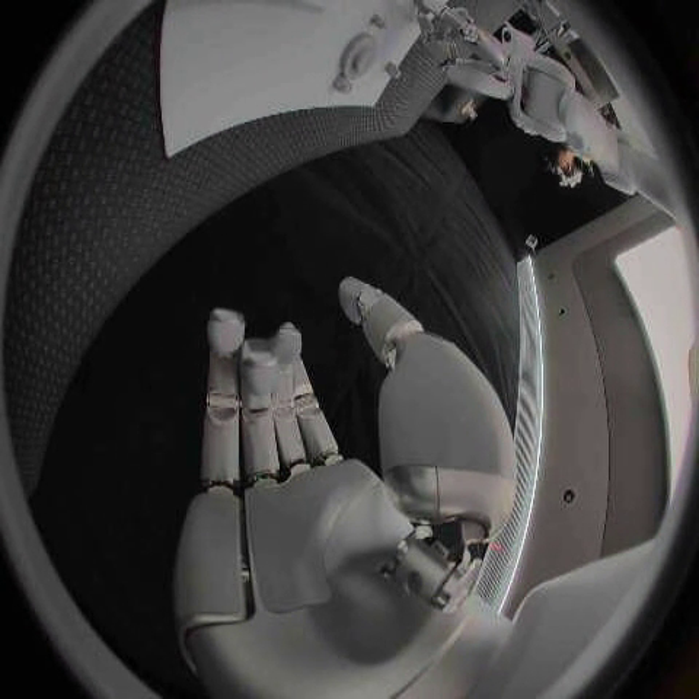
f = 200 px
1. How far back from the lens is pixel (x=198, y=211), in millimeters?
The depth is 182 mm.
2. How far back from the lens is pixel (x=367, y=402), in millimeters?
The depth is 612 mm.
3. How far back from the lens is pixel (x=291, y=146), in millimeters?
The depth is 238 mm.
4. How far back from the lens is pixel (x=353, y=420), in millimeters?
The depth is 580 mm.
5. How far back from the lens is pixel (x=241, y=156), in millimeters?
The depth is 178 mm.
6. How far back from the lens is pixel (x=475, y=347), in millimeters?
The depth is 977 mm.
